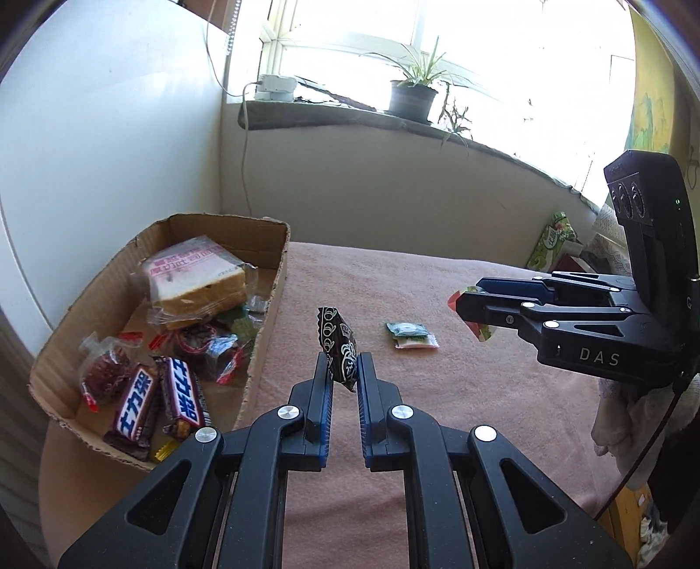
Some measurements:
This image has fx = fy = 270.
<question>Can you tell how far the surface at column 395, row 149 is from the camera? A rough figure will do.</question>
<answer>Depth: 65 cm.</answer>
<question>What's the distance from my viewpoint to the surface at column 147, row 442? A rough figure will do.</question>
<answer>The surface at column 147, row 442 sits about 12 cm away.</answer>
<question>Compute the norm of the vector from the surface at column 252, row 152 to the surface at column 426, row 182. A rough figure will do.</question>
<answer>Somewhere around 50 cm.</answer>
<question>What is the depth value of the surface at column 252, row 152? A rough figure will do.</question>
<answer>I'd say 61 cm.</answer>
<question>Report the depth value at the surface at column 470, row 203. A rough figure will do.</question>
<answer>Roughly 77 cm from the viewpoint.</answer>
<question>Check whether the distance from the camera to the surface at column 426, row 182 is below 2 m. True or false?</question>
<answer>true</answer>
